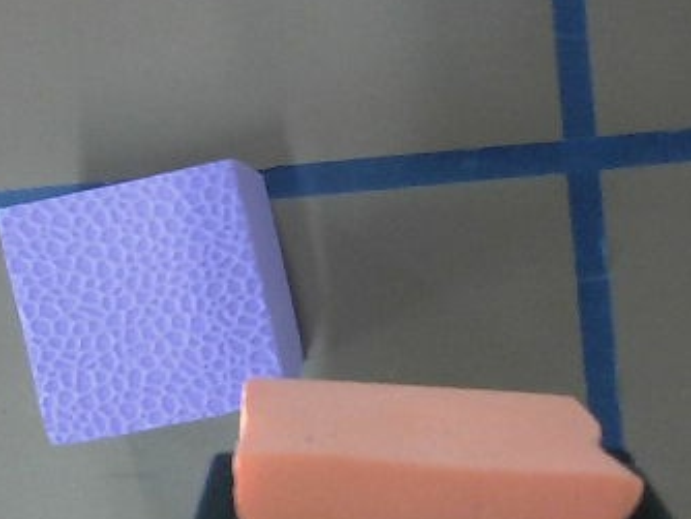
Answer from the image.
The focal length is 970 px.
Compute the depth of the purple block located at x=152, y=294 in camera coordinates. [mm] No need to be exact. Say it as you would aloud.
Two hundred thirty-four millimetres.
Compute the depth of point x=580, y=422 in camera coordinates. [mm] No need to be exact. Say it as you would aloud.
One hundred fifty-nine millimetres.
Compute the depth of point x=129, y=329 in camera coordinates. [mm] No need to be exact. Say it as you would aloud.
Two hundred thirty-five millimetres.
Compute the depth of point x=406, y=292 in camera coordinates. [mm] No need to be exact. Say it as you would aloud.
Two hundred ninety-one millimetres.
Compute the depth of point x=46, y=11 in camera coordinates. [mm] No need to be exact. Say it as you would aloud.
Two hundred ninety-one millimetres.
